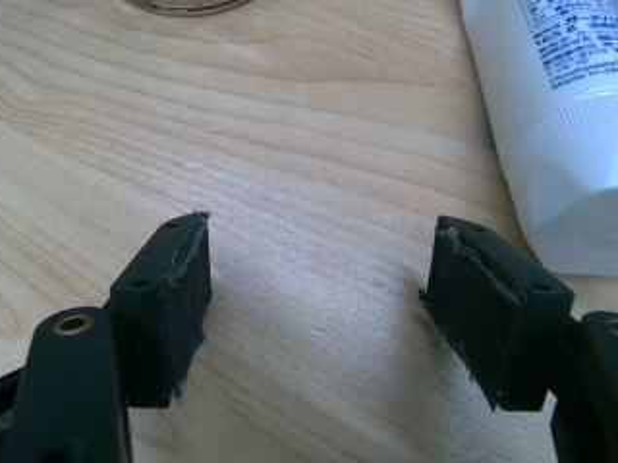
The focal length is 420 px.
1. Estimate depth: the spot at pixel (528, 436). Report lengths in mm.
It's about 95 millimetres away.
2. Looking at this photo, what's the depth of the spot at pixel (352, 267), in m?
0.113 metres, roughly.
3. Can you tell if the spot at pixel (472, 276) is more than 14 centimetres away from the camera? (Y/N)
N.
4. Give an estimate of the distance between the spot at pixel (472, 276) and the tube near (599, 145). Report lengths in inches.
Estimated: 1.6 inches.
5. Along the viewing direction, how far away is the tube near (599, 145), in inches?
About 3.5 inches.
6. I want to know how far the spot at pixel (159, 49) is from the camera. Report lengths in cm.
Around 15.1 centimetres.
